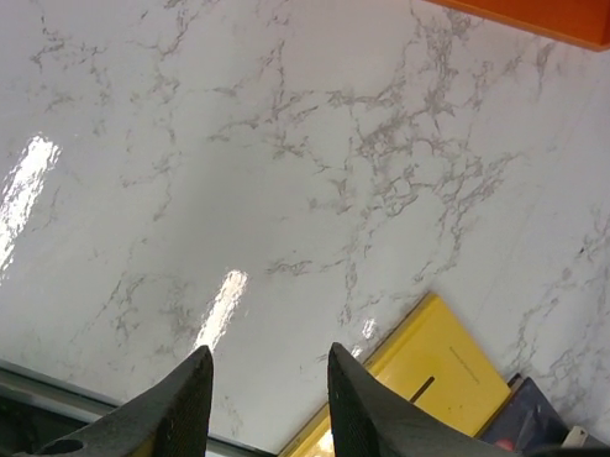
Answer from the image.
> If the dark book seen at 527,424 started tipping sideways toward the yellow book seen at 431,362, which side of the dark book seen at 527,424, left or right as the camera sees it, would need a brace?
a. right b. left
b. left
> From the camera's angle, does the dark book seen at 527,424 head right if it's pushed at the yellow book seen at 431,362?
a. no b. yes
a. no
